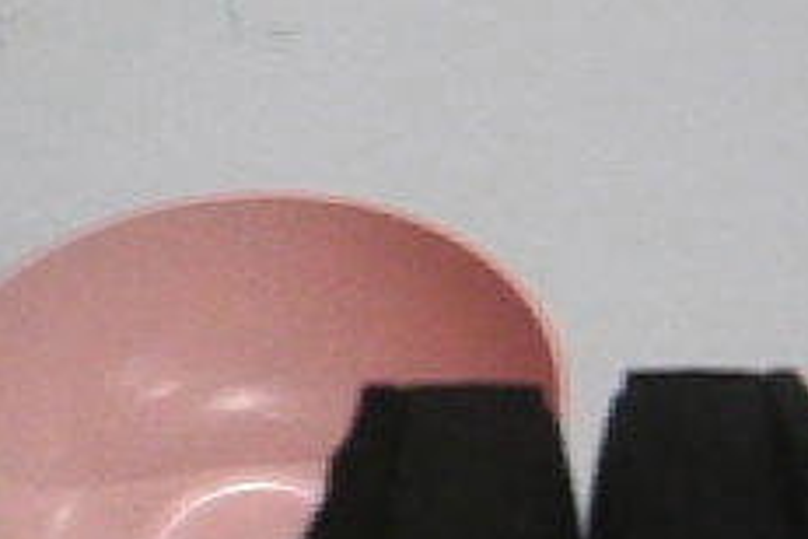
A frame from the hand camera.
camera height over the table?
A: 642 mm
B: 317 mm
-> B: 317 mm
